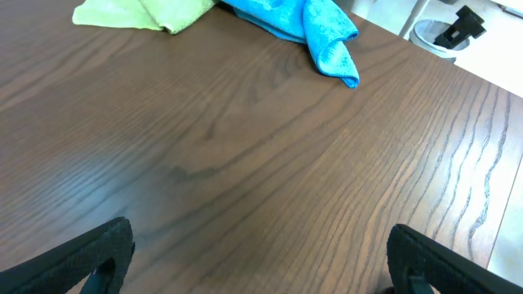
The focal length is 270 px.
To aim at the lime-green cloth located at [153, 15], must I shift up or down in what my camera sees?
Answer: I'd say up.
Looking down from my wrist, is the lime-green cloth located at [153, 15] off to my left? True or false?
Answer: true
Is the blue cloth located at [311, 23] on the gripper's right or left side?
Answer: Right, judging by the image.
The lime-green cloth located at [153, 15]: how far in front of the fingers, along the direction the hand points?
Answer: The lime-green cloth located at [153, 15] is 33.0 centimetres ahead.
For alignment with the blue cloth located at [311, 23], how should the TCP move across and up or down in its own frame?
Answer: The in-plane displacement from the gripper axis to the blue cloth located at [311, 23] amounts to 6.6 centimetres to the right and 7.4 centimetres up.
